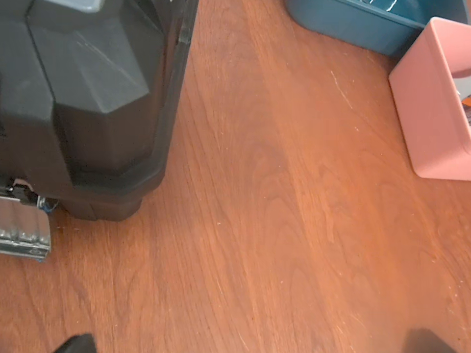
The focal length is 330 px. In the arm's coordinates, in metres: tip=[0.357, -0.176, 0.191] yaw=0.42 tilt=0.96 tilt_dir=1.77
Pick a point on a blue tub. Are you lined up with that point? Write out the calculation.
Blue tub: at (339, 15)
Going straight down, the gripper lands at: (183, 329)
Error right in the picture ≈ 0.146 m
Error up in the picture ≈ 0.307 m
Picture right, in the arm's axes = (cos(yaw), sin(yaw)) = (cos(0.42), sin(0.42)) = (0.913, 0.408)
Picture up, in the arm's axes = (-sin(yaw), cos(yaw)) = (-0.408, 0.913)
Move = error right × picture right + error up × picture up = 0.146 × (0.913, 0.408) + 0.307 × (-0.408, 0.913) = (0.008, 0.340) m
New position = tip + move = (0.357, -0.176) + (0.008, 0.340) = (0.365, 0.164) m
Distance to move = √(0.008² + 0.340²) = 0.340 m
Lined up (within 0.02 m)? 0.340 ≥ 0.02, so no
